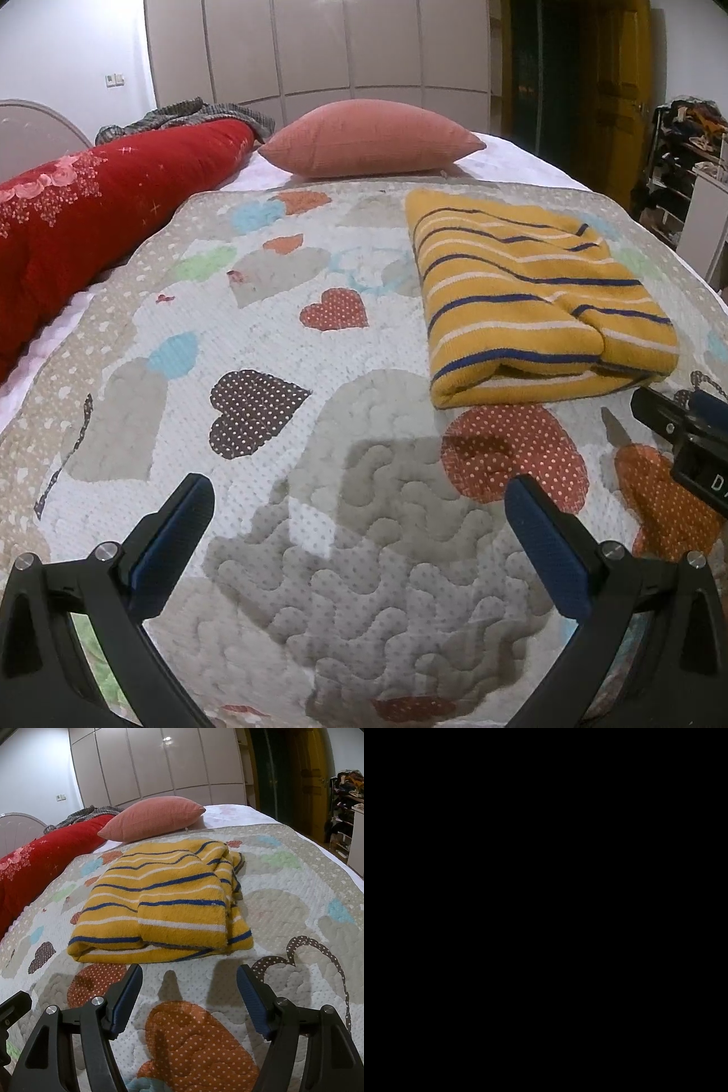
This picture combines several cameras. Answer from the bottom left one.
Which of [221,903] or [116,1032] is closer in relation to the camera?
[116,1032]

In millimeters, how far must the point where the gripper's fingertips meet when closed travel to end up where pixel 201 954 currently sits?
40

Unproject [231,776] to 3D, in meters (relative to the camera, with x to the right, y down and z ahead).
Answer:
(0.562, -1.605, 1.538)

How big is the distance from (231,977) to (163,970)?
6.8 centimetres

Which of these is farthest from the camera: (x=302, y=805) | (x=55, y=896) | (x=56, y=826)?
(x=302, y=805)

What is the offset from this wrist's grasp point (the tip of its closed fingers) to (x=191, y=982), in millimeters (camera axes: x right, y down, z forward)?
(2, 23, 24)

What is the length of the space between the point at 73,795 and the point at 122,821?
2.00 m

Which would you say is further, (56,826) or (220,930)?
(56,826)

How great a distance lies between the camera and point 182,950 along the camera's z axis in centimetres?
16.2

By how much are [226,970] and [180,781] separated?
2187 mm

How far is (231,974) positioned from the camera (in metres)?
0.15

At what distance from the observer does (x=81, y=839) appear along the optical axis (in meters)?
0.67

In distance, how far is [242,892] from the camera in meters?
0.24

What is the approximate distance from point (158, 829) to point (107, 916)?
1.713 ft

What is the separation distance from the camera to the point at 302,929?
6.47 inches

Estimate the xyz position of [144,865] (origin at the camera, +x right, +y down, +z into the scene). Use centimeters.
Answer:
(-5.2, -6.2, 22.9)

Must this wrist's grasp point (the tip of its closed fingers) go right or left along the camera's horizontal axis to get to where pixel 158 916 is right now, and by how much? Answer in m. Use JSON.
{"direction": "left", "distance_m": 0.026}

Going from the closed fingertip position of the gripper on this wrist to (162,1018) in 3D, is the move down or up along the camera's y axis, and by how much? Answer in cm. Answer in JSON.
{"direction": "down", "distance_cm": 4.8}

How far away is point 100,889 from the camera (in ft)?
0.68

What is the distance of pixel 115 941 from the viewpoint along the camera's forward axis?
0.510ft

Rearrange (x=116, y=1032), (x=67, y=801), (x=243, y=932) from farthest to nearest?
(x=67, y=801) → (x=243, y=932) → (x=116, y=1032)

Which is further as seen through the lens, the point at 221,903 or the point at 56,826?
the point at 56,826

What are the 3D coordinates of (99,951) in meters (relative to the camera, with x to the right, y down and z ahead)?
(-0.094, 0.046, 0.176)

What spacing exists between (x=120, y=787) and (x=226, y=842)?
209.3cm

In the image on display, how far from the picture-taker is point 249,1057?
0.279 feet

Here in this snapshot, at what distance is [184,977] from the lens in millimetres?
155

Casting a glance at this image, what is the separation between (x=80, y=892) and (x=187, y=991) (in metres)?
0.38
